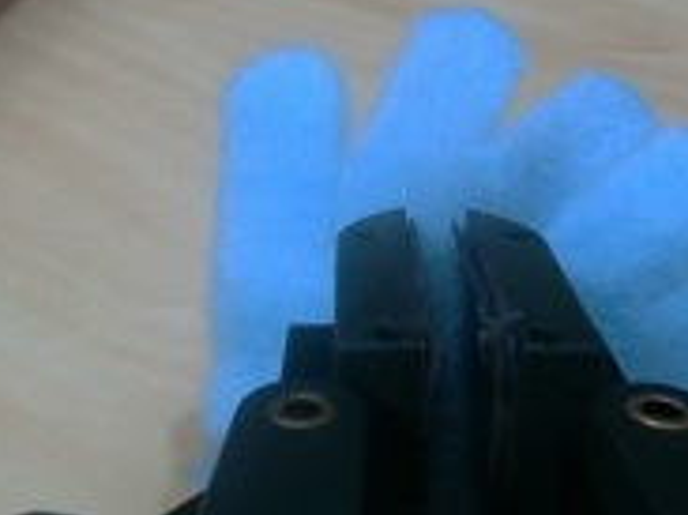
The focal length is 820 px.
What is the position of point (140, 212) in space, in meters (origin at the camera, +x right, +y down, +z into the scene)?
(-0.065, -0.014, 0.261)

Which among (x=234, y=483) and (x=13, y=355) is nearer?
(x=234, y=483)

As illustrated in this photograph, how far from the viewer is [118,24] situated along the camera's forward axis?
315 mm

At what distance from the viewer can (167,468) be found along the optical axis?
0.212 metres

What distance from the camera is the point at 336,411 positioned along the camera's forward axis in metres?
0.074

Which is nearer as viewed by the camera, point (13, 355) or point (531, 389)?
point (531, 389)

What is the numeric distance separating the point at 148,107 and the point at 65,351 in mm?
95

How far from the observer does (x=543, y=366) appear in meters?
0.077

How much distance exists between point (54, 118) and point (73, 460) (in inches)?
5.15

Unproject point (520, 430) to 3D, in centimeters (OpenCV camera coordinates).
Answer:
(1.7, 1.7, 7.9)

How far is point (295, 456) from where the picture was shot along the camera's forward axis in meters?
0.068

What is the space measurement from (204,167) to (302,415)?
0.202 m

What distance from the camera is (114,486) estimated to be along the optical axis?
21.2 cm

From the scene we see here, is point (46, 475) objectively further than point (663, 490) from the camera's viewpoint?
Yes

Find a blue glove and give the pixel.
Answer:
[498, 152]

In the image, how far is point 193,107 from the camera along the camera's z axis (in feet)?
0.931

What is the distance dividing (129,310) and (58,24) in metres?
0.142

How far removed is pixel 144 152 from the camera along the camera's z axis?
10.85 inches
